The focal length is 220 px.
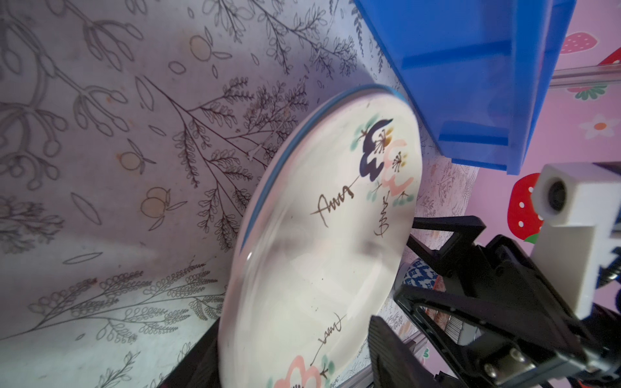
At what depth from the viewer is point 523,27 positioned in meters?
0.118

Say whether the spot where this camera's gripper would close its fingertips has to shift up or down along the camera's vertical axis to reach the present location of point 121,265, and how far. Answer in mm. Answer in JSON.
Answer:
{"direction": "up", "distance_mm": 26}

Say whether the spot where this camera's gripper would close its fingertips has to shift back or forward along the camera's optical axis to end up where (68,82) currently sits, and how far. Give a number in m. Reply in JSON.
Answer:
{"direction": "back", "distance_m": 0.021}

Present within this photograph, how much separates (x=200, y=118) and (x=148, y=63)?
0.026 metres

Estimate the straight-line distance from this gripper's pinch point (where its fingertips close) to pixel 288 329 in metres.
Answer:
0.041

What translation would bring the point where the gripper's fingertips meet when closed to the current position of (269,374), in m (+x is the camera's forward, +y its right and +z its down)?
(0.024, -0.016, 0.036)

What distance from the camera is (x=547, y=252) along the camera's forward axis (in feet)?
0.527

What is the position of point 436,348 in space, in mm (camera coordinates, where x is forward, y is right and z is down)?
(153, 95, 96)

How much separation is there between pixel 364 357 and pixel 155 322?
32.8 cm

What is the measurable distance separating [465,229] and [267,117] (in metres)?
0.209

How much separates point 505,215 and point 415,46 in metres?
0.697

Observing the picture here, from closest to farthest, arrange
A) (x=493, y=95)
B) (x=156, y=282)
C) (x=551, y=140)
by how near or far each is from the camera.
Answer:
(x=156, y=282) < (x=493, y=95) < (x=551, y=140)

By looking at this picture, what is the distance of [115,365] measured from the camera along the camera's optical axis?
103 mm

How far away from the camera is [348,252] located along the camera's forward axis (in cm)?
16.7

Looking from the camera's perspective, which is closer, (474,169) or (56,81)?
(56,81)

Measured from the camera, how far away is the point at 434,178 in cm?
37.2

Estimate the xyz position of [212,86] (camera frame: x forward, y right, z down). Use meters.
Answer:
(0.103, -0.043, -0.052)

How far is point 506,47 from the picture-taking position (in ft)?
0.447

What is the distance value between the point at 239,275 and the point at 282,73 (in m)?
0.109

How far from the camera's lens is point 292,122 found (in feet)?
0.460

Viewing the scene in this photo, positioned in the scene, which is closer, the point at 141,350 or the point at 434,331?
the point at 141,350

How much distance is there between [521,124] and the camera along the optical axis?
200 mm

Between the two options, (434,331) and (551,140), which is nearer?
(434,331)

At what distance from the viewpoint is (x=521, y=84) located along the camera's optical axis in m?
0.155

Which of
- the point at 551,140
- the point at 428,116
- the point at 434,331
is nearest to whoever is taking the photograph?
the point at 434,331

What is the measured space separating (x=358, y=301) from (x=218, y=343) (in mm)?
155

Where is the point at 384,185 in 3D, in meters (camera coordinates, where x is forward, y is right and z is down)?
(0.173, 0.066, -0.013)
